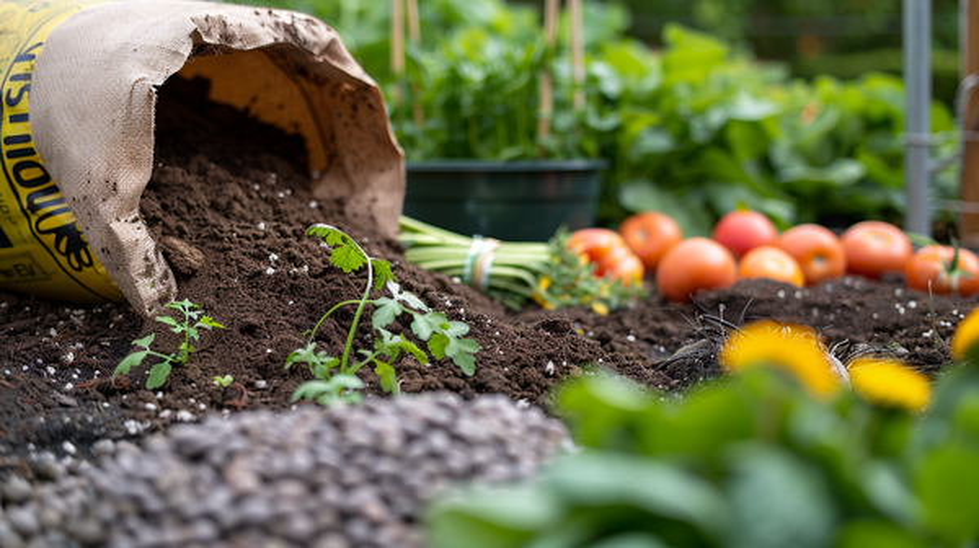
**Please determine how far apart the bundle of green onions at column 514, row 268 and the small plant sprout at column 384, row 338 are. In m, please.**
0.326 meters

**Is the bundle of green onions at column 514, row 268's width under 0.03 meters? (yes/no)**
no

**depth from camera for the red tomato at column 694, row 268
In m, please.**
1.103 meters

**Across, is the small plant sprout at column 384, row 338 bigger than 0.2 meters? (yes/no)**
no

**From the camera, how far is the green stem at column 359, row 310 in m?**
0.729 meters

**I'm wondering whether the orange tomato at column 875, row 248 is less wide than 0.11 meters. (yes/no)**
yes

